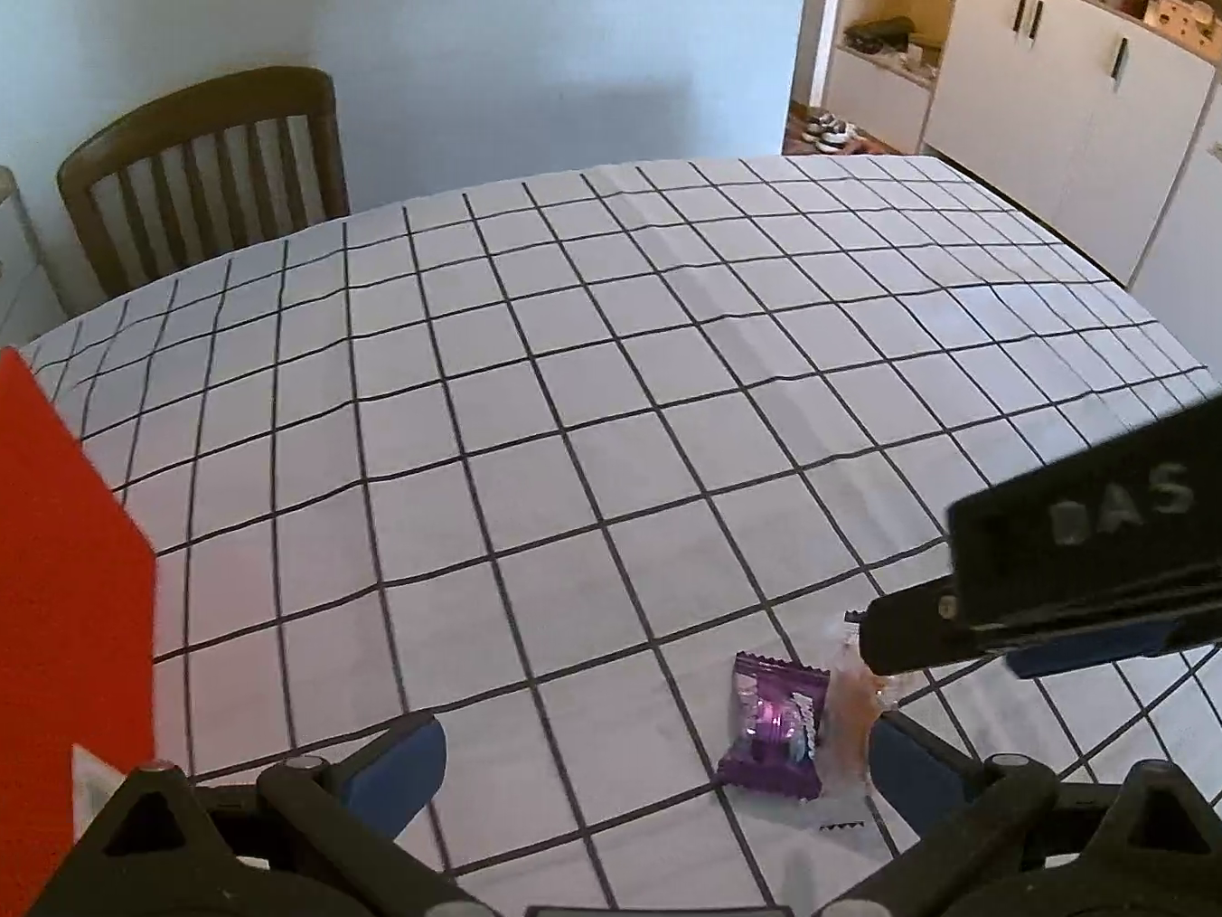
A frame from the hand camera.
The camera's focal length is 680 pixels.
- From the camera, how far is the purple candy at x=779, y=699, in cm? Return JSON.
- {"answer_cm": 18.0}
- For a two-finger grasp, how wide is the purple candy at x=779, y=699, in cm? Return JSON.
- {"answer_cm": 2.3}
